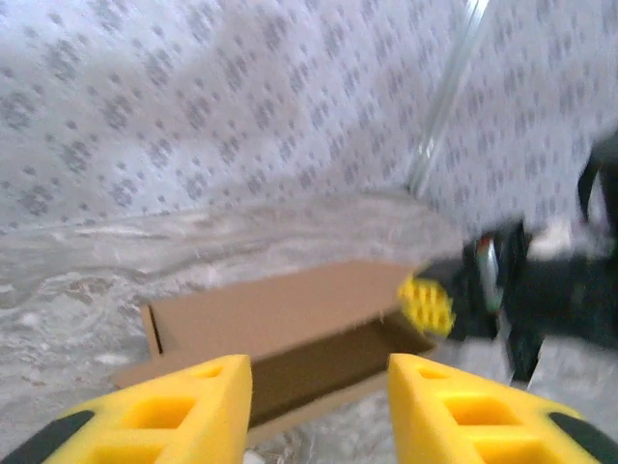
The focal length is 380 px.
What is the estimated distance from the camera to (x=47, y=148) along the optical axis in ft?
1.687

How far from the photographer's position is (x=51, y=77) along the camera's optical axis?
18.70 inches

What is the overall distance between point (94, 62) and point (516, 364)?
0.575 m

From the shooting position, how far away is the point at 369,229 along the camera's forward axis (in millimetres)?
721

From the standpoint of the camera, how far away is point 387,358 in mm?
463

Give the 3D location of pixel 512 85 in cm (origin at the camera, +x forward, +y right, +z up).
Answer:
(73.5, 38.9, 28.8)

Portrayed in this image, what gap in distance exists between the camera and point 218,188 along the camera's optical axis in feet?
2.272

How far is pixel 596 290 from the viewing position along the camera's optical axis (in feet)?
0.681

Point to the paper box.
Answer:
(289, 318)

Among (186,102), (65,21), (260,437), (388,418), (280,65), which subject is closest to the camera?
(260,437)

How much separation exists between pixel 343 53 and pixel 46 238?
1.838 feet

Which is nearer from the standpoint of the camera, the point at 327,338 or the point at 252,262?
the point at 327,338

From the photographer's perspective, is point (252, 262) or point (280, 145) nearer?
point (252, 262)

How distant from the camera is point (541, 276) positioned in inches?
9.07

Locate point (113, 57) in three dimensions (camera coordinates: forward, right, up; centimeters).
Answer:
(49.8, -26.6, 23.2)

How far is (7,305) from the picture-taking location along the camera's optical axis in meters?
0.424

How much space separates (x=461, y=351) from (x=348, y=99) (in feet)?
1.626

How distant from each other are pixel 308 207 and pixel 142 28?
40.0cm
